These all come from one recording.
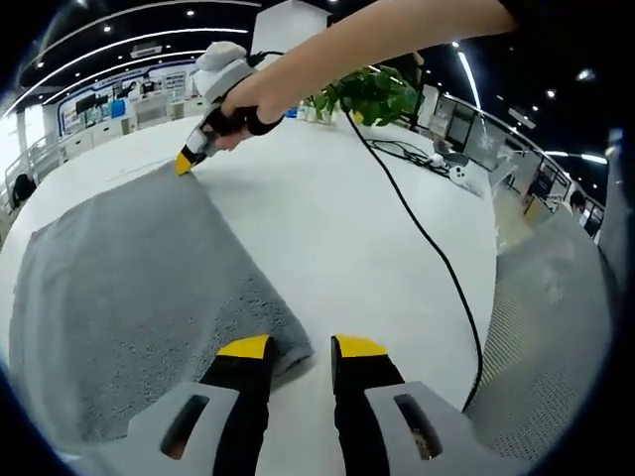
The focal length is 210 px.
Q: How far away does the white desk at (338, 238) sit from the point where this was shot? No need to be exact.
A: Approximately 22 cm.
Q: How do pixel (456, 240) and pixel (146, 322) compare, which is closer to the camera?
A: Pixel (146, 322).
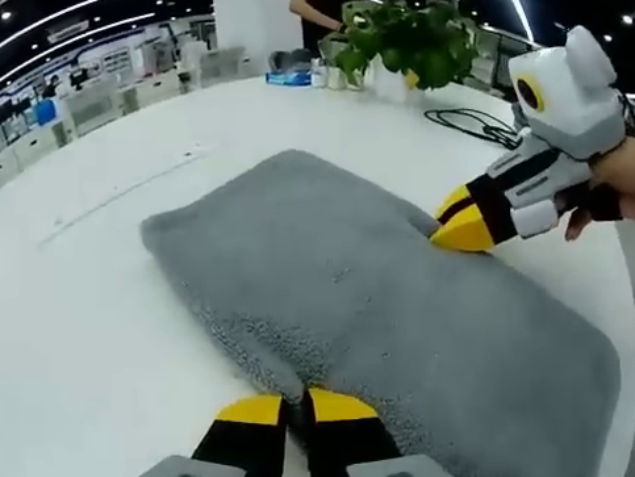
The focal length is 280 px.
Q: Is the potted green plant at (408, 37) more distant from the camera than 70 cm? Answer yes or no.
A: No.
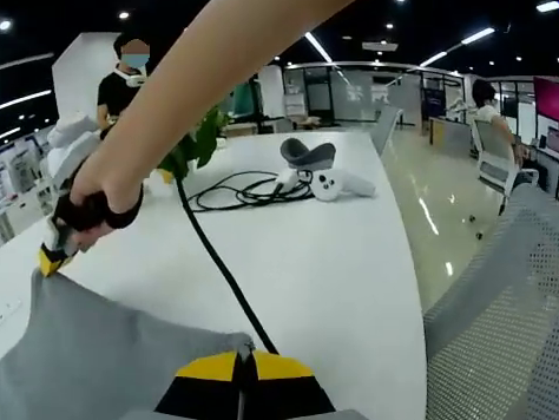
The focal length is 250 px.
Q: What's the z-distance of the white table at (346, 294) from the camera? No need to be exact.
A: Approximately 27 cm.
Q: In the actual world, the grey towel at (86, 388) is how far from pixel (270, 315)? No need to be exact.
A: Approximately 21 cm.
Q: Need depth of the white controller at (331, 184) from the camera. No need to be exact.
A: Approximately 51 cm.
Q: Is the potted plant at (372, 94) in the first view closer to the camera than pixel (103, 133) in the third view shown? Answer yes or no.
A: No.
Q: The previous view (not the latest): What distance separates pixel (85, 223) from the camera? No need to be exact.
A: Approximately 23 cm.
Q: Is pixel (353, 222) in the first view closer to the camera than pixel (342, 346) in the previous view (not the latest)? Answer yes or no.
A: No.
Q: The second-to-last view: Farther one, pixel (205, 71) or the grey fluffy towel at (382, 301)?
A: Pixel (205, 71).
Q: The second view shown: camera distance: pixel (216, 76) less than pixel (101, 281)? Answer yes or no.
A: No.
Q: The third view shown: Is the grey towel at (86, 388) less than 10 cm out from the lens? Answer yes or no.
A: No.
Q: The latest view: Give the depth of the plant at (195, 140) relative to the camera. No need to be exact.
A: Approximately 54 cm.
